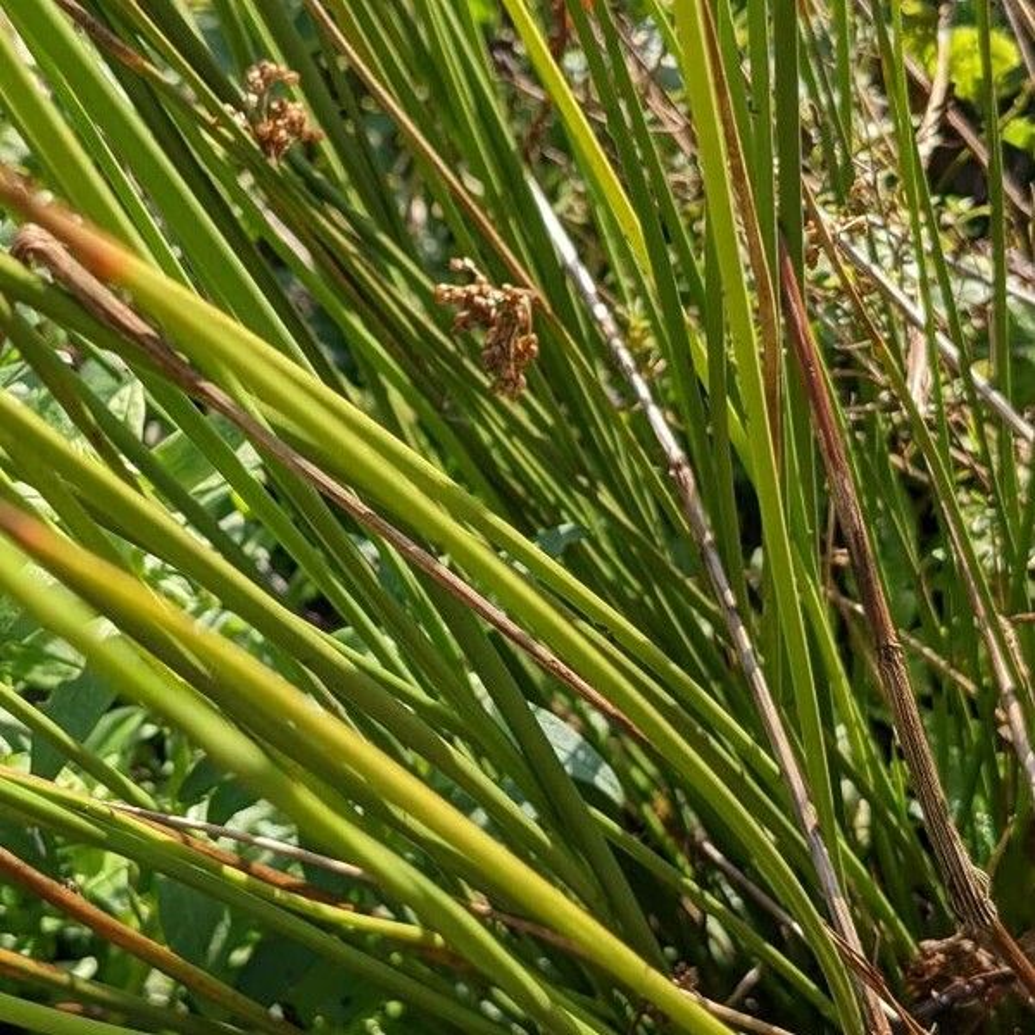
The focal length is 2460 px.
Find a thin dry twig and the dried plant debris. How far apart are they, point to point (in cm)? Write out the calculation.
Thin dry twig: at (716, 568), depth: about 54.7 cm
Dried plant debris: at (495, 325), depth: about 52.7 cm
Offset across the image: about 7.2 cm
Depth offset = 54.7 - 52.7 = 2.0 cm
Distance = sqrt(offset across the image^2 + depth offset^2) = sqrt(7.2^2 + 2.0^2) = 7.5 cm
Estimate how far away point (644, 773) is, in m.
0.65
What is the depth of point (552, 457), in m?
0.63
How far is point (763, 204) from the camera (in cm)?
48.8
